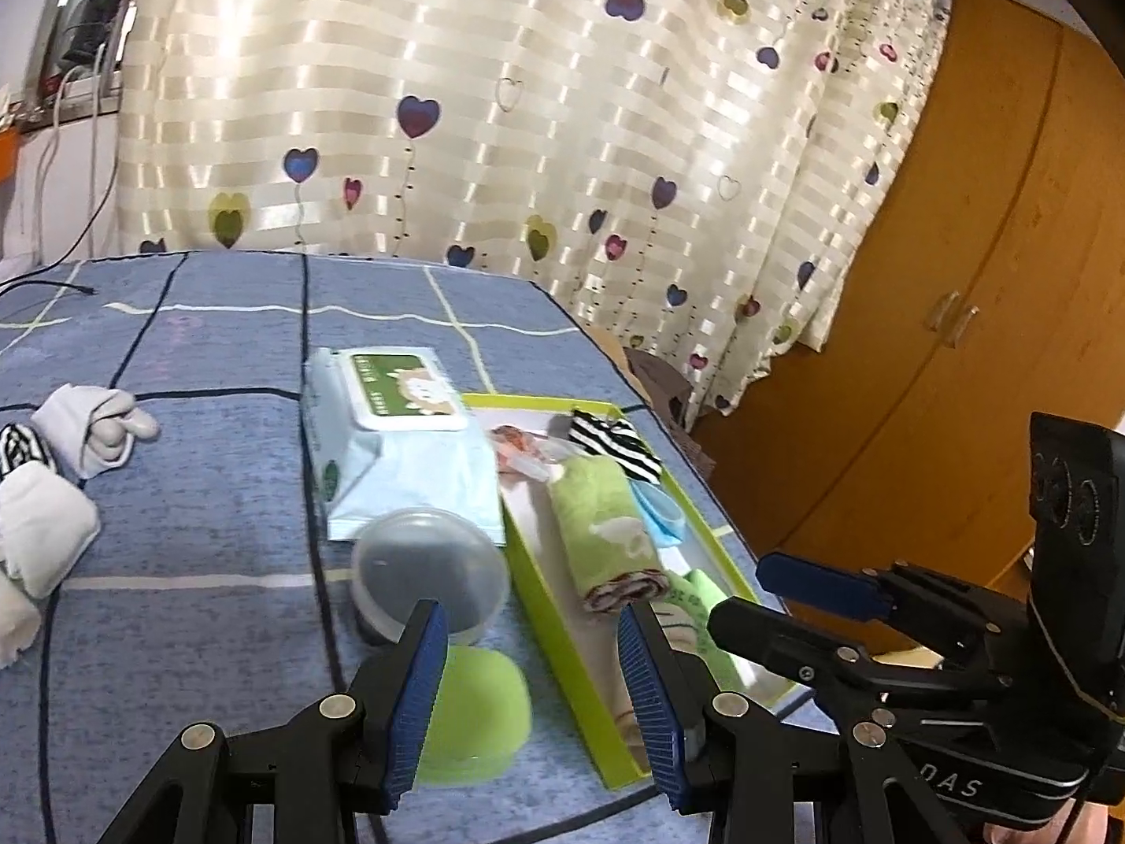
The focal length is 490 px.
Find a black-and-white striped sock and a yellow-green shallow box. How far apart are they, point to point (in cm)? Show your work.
Black-and-white striped sock: pixel (599, 435), depth ≈ 36.0 cm
Yellow-green shallow box: pixel (594, 719), depth ≈ 22.0 cm
Gap in the image plane ≈ 15.6 cm
Depth gap = 36.0 − 22.0 = 14.0 cm
Distance = √(gap in the image plane² + depth gap²) = √(15.6² + 14.0²) = 21.0 cm
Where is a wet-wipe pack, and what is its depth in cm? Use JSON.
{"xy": [394, 439], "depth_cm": 23.8}
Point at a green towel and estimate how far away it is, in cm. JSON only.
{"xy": [612, 557], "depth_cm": 27.3}
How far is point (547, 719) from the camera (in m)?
0.231
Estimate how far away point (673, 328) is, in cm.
98.5
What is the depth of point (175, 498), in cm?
23.5
